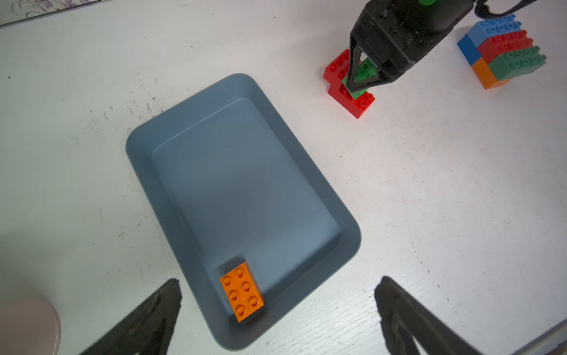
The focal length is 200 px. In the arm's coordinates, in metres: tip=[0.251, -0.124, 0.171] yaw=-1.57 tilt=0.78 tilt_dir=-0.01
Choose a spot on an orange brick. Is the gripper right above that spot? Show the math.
Orange brick: at (239, 284)
Where the gripper would land: (278, 260)
Gap right in the image ≈ -0.043 m
Gap up in the image ≈ -0.022 m
Image right, in the arm's axes = (cos(yaw), sin(yaw)) = (cos(-1.57), sin(-1.57)) = (0.001, -1.000)
Image up, in the arm's axes = (-sin(yaw), cos(yaw)) = (1.000, 0.001)
Move = gap right * image right + gap up * image up = -0.043 * (0.001, -1.000) + (-0.022) * (1.000, 0.001) = (-0.022, 0.043) m
Goal = tip + move = (0.251, -0.124) + (-0.022, 0.043) = (0.229, -0.081) m
Distance to move = sqrt((-0.022)^2 + 0.043^2) = 0.048 m
Lined up (within 0.02 m)? 0.048 >= 0.02, so no
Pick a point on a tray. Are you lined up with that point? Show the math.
Tray: at (243, 198)
Where the gripper would land: (278, 260)
Gap right in the image ≈ -0.048 m
Gap up in the image ≈ 0.072 m
Image right, in the arm's axes = (cos(yaw), sin(yaw)) = (cos(-1.57), sin(-1.57)) = (0.001, -1.000)
Image up, in the arm's axes = (-sin(yaw), cos(yaw)) = (1.000, 0.001)
Move = gap right * image right + gap up * image up = -0.048 * (0.001, -1.000) + 0.072 * (1.000, 0.001) = (0.072, 0.048) m
Goal = tip + move = (0.251, -0.124) + (0.072, 0.048) = (0.323, -0.076) m
Distance to move = sqrt(0.072^2 + 0.048^2) = 0.087 m
Lined up (within 0.02 m)? 0.087 >= 0.02, so no
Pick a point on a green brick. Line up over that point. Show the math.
Green brick: at (512, 64)
Where the gripper would land: (278, 260)
Gap right in the image ≈ 0.347 m
Gap up in the image ≈ 0.254 m
Image right, in the arm's axes = (cos(yaw), sin(yaw)) = (cos(-1.57), sin(-1.57)) = (0.001, -1.000)
Image up, in the arm's axes = (-sin(yaw), cos(yaw)) = (1.000, 0.001)
Move = gap right * image right + gap up * image up = 0.347 * (0.001, -1.000) + 0.254 * (1.000, 0.001) = (0.254, -0.347) m
Goal = tip + move = (0.251, -0.124) + (0.254, -0.347) = (0.505, -0.471) m
Distance to move = sqrt(0.254^2 + (-0.347)^2) = 0.430 m
Lined up before the move (within 0.02 m)? 0.430 >= 0.02, so no
